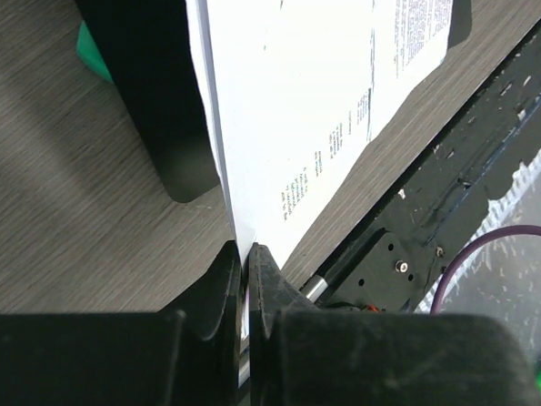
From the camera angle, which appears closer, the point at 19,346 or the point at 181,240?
the point at 19,346

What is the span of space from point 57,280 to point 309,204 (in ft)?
0.501

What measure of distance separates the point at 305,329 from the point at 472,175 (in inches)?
15.88

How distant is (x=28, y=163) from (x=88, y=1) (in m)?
0.092

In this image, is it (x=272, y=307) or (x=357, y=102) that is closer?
(x=272, y=307)

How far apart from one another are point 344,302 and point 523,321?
28.1cm

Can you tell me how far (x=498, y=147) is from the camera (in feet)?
1.320

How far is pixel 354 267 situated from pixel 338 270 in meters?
0.013

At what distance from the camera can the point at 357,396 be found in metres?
0.030

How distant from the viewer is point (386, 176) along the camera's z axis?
0.336m

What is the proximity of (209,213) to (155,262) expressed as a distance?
4.8 centimetres

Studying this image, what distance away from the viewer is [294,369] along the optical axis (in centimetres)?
3.2

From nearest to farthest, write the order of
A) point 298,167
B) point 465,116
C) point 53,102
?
1. point 298,167
2. point 53,102
3. point 465,116

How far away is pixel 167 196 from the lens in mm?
247

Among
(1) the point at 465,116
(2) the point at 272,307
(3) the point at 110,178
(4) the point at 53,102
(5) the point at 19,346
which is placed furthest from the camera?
(1) the point at 465,116

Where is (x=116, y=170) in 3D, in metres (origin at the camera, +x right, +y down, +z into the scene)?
(-0.092, -0.019, 0.230)

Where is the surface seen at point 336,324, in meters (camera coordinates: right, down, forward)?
(0.006, 0.010, 0.034)

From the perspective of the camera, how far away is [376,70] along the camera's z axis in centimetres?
24.2

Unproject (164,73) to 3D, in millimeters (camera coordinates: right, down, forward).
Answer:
(-61, -74, 220)

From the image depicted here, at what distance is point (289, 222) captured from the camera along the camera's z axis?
177mm

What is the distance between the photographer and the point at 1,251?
20.6 cm

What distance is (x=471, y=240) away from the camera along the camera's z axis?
15.63 inches
